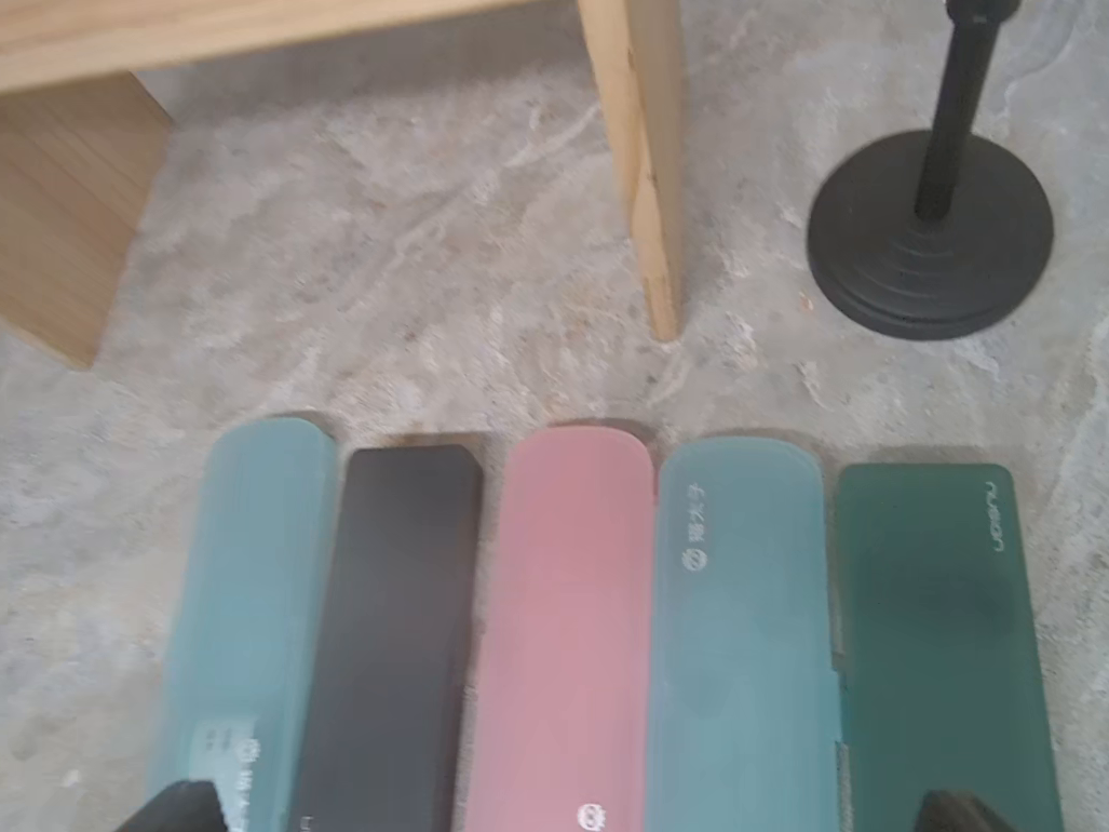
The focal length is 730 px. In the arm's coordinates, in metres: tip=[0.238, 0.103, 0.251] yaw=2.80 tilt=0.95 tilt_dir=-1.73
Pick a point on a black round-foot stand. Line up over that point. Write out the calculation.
Black round-foot stand: at (915, 277)
Spot straight below the gripper: (709, 804)
Error right in the picture ≈ 0.118 m
Error up in the picture ≈ 0.213 m
Picture right, in the arm's axes = (cos(yaw), sin(yaw)) = (cos(2.80), sin(2.80)) = (-0.942, 0.335)
Picture up, in the arm's axes = (-sin(yaw), cos(yaw)) = (-0.335, -0.942)
Move = error right * picture right + error up * picture up = 0.118 * (-0.942, 0.335) + 0.213 * (-0.335, -0.942) = (-0.183, -0.161) m
Target = tip + move = (0.238, 0.103) + (-0.183, -0.161) = (0.055, -0.058) m
Distance to move = sqrt((-0.183)^2 + (-0.161)^2) = 0.244 m
Already lined up (within 0.02 m)? 0.244 >= 0.02, so no
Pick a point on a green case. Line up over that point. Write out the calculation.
Green case: at (944, 709)
Spot straight below the gripper: (709, 804)
Error right in the picture ≈ 0.093 m
Error up in the picture ≈ 0.031 m
Picture right, in the arm's axes = (cos(yaw), sin(yaw)) = (cos(2.80), sin(2.80)) = (-0.942, 0.335)
Picture up, in the arm's axes = (-sin(yaw), cos(yaw)) = (-0.335, -0.942)
Move = error right * picture right + error up * picture up = 0.093 * (-0.942, 0.335) + 0.031 * (-0.335, -0.942) = (-0.098, 0.002) m
Target = tip + move = (0.238, 0.103) + (-0.098, 0.002) = (0.140, 0.105) m
Distance to move = sqrt((-0.098)^2 + 0.002^2) = 0.098 m
Already lined up (within 0.02 m)? 0.098 >= 0.02, so no
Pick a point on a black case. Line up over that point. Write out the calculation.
Black case: at (368, 827)
Spot straight below the gripper: (709, 804)
Error right in the picture ≈ -0.147 m
Error up in the picture ≈ -0.009 m
Picture right, in the arm's axes = (cos(yaw), sin(yaw)) = (cos(2.80), sin(2.80)) = (-0.942, 0.335)
Picture up, in the arm's axes = (-sin(yaw), cos(yaw)) = (-0.335, -0.942)
Move = error right * picture right + error up * picture up = -0.147 * (-0.942, 0.335) + (-0.009) * (-0.335, -0.942) = (0.141, -0.041) m
Target = tip + move = (0.238, 0.103) + (0.141, -0.041) = (0.379, 0.062) m
Distance to move = sqrt(0.141^2 + (-0.041)^2) = 0.147 m
Already lined up (within 0.02 m)? 0.147 >= 0.02, so no
